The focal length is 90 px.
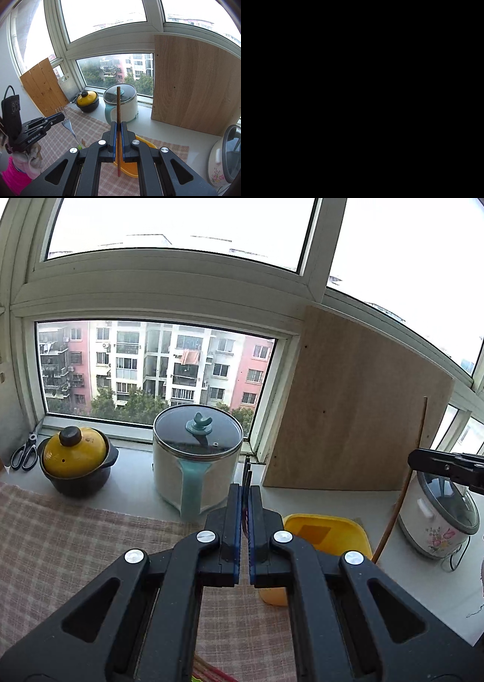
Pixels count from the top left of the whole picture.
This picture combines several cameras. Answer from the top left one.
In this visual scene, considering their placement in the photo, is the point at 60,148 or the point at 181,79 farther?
the point at 60,148

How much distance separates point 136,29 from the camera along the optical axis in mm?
297

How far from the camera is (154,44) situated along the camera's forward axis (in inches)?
11.93

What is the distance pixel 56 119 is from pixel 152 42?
411mm

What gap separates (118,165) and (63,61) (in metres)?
0.833

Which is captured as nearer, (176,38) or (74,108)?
(176,38)

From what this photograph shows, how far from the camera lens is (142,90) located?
0.584 m

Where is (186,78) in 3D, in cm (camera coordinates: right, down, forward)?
(26.1, -8.3, 27.7)

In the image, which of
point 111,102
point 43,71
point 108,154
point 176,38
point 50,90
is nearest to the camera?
point 108,154

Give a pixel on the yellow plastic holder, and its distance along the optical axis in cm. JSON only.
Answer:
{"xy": [129, 168], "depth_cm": 30.2}

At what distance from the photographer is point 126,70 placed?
54.6 cm

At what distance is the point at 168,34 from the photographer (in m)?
0.241

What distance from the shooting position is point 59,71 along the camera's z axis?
26.82 inches

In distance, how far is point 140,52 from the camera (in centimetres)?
41.3

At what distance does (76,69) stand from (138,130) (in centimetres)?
69.9

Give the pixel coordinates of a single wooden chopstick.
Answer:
(118, 108)

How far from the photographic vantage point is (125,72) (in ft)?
1.839

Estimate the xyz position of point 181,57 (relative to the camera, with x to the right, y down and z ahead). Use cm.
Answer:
(22.8, -15.3, 25.1)

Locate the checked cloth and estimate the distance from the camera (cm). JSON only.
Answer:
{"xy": [93, 125], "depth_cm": 52.1}

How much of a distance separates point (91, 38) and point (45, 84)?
1.574 feet

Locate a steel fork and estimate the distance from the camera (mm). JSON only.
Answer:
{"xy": [66, 122], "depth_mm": 198}
